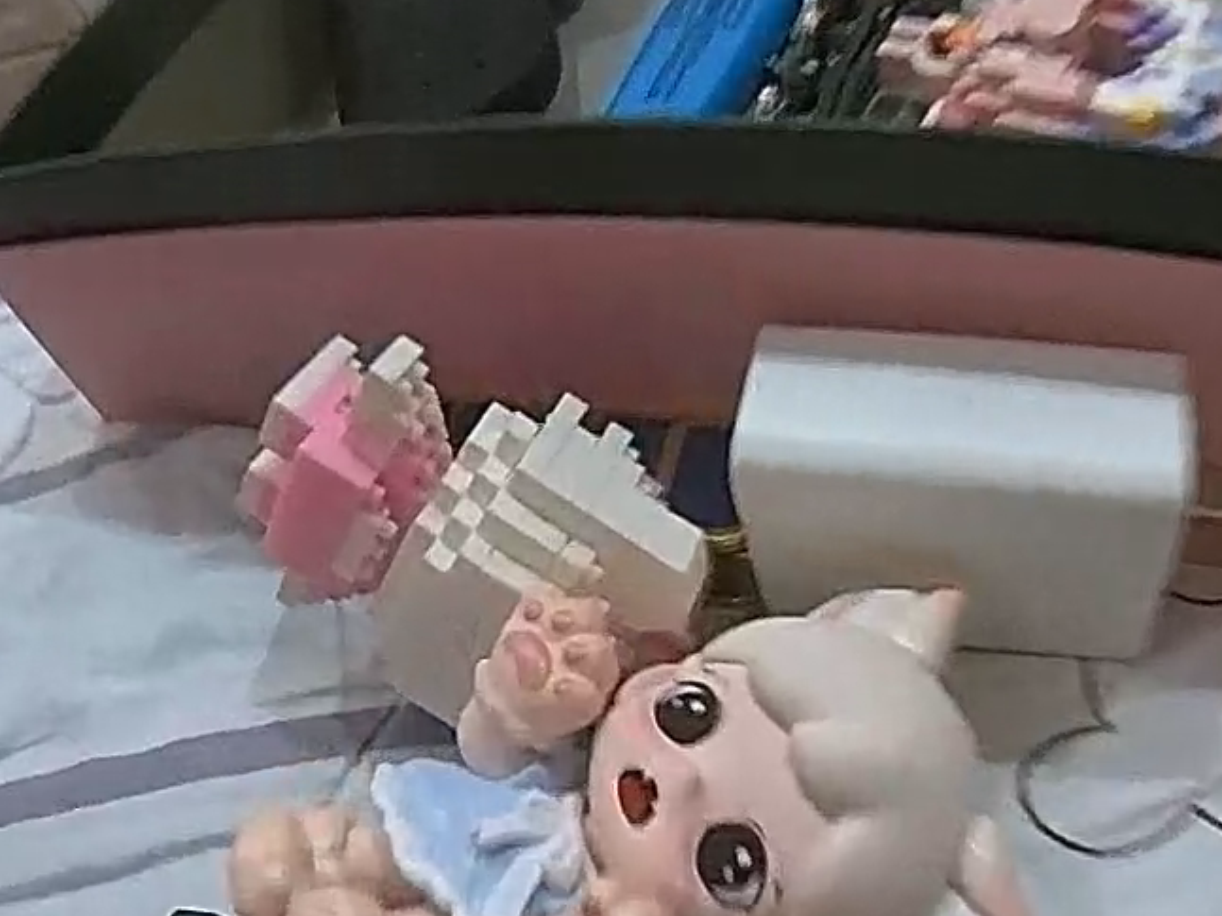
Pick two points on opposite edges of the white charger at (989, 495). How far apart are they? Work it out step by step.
Physical span ≈ 5.0 cm
Opposite edges: (733, 474), (1192, 513)
Span in pixels = √((1192 - 733)² + (513 - 474)²) = 461 px
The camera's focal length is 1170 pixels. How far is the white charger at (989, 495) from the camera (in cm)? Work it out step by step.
Depth = focal length · physical span / span in pixels = 1170 · 5.0 / 461 = 12.7 cm
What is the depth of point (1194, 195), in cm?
10.9
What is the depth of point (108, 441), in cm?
19.1
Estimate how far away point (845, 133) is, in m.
0.114
